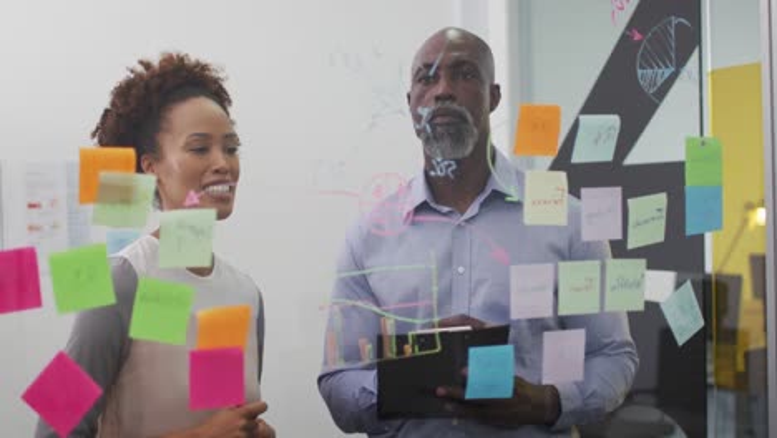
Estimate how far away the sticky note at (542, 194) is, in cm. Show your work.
Opposite edges: (545, 170), (545, 225)
Actual span ≈ 11.6 cm
Span in pixels = 225 - 170 = 55 px
Focal length ≈ 870 px
Distance = focal length * actual span / span in pixels = 870 * 11.6 / 55 = 183.5 cm
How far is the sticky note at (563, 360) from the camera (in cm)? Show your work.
Opposite edges: (562, 330), (562, 384)
Actual span ≈ 11.2 cm
Span in pixels = 384 - 330 = 54 px
Distance = focal length * actual span / span in pixels = 870 * 11.2 / 54 = 180.4 cm
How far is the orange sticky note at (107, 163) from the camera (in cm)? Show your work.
Opposite edges: (92, 146), (92, 204)
Actual span ≈ 9.6 cm
Span in pixels = 204 - 146 = 58 px
Distance = focal length * actual span / span in pixels = 870 * 9.6 / 58 = 144.0 cm
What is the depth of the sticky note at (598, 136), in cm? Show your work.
Opposite edges: (575, 138), (618, 138)
Actual span ≈ 9.3 cm
Span in pixels = 618 - 575 = 43 px
Distance = focal length * actual span / span in pixels = 870 * 9.3 / 43 = 188.2 cm
